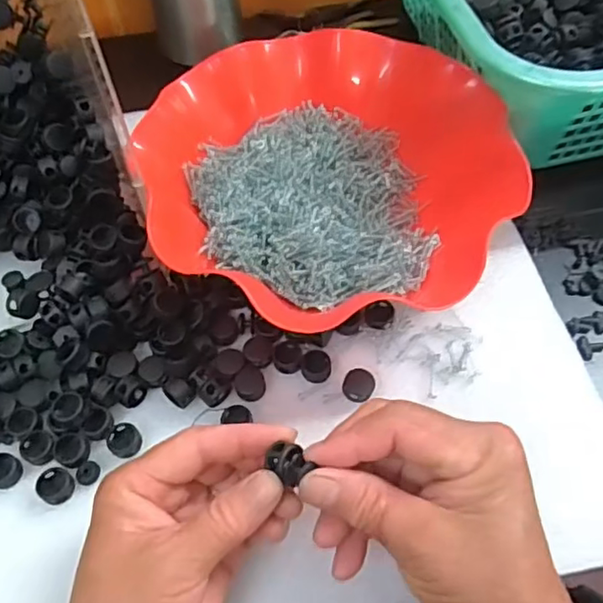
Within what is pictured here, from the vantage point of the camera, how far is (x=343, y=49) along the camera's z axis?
16.49 inches

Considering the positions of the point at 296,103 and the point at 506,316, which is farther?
the point at 296,103

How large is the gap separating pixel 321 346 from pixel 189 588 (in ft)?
0.500

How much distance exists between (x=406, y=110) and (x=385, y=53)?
0.041 m

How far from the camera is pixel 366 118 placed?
42.8 cm

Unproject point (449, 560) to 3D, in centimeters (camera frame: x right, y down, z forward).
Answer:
(5.4, 9.5, 22.1)

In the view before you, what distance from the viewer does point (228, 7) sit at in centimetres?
50.4

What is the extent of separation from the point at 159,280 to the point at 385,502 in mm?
188

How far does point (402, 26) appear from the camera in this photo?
549mm

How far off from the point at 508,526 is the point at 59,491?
0.711 feet

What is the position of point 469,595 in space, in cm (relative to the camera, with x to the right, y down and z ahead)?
(6.1, 10.7, 21.9)

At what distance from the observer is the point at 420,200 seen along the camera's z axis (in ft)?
1.332

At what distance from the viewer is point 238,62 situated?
421mm

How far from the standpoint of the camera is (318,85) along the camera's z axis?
16.81 inches

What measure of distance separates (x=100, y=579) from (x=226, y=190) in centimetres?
23.2

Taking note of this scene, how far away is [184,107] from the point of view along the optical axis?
398mm

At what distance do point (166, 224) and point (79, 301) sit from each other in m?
0.067

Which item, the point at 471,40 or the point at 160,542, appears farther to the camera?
the point at 471,40

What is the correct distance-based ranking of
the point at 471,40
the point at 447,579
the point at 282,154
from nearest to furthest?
1. the point at 447,579
2. the point at 471,40
3. the point at 282,154

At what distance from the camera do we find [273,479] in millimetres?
251

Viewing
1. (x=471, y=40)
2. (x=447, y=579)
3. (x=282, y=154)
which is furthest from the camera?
(x=282, y=154)

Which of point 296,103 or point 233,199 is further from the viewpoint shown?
point 296,103

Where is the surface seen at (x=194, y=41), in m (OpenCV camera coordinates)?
(-0.091, -0.222, 0.515)
